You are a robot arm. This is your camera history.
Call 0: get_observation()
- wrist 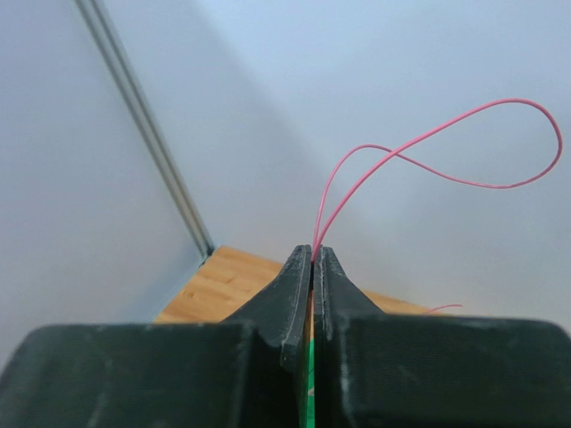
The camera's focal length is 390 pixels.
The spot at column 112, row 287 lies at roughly 812 millimetres from the camera.
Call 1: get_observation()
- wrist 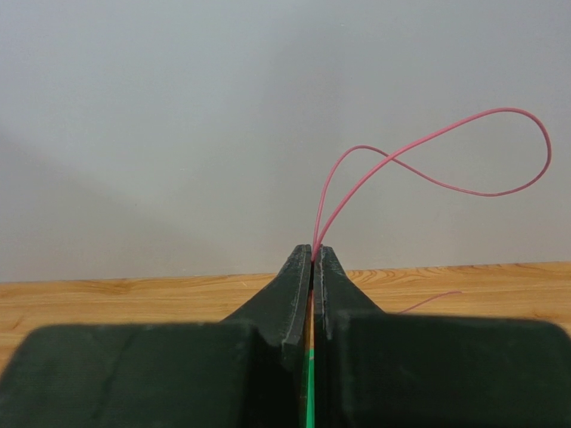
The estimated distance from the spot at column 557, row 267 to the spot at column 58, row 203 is 742 millimetres.
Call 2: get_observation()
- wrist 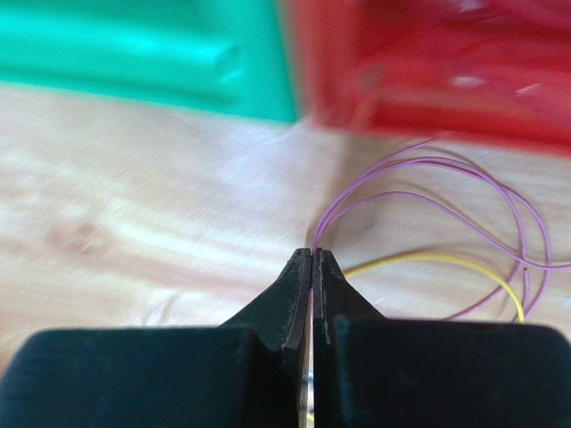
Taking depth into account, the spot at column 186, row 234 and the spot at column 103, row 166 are 42 millimetres apart.
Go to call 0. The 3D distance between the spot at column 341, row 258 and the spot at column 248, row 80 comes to 373 millimetres.
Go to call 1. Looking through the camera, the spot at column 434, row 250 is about 571 millimetres away.
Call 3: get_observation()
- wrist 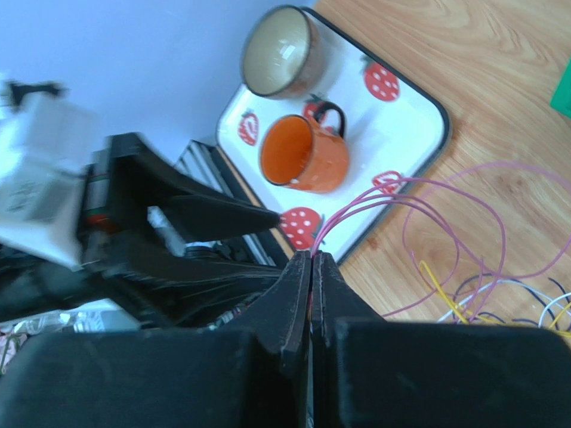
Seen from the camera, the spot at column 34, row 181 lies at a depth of 163 millimetres.
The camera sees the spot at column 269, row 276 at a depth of 256 millimetres.
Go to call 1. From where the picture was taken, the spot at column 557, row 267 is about 565 millimetres away.
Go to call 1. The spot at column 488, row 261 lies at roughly 587 millimetres from the camera.
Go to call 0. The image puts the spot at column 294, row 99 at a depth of 570 millimetres.
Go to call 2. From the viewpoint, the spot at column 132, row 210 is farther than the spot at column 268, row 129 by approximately 30 millimetres.
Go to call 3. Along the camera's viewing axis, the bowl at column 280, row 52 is 578 millimetres out.
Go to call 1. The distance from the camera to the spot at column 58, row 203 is 553 millimetres.
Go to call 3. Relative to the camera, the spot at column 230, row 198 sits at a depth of 273 millimetres.
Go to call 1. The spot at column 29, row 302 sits 726 millimetres from the camera.
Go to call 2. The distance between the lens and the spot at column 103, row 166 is 156 millimetres.
